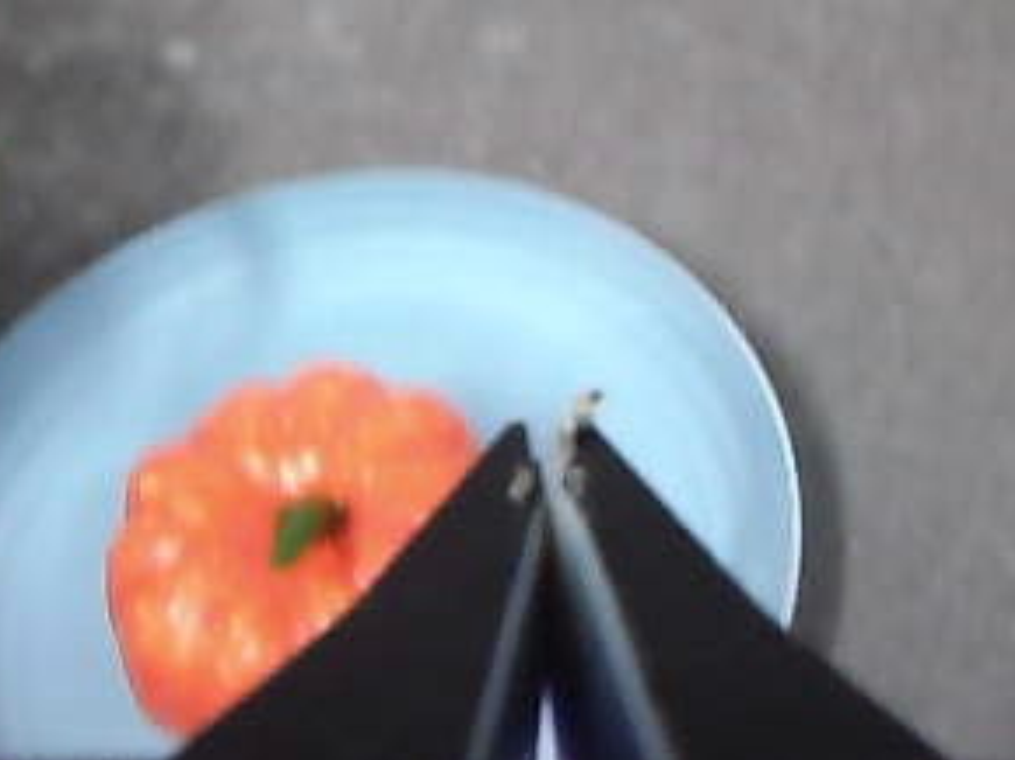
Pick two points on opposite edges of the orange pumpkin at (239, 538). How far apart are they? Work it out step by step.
True size ≈ 7.2 cm
Edges: (118, 638), (418, 391)
Size in the image = sqrt((418 - 118)^2 + (638 - 391)^2) = 389 px
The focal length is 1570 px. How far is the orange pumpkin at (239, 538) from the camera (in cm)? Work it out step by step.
Distance from the camera = focal length * true size / size in the image = 1570 * 7.2 / 389 = 29.1 cm
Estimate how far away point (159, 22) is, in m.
0.49
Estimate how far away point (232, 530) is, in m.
0.30
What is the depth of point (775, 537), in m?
0.33
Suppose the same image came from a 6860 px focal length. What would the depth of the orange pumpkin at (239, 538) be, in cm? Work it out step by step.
Distance from the camera = focal length * true size / size in the image = 6860 * 7.2 / 389 = 127.0 cm
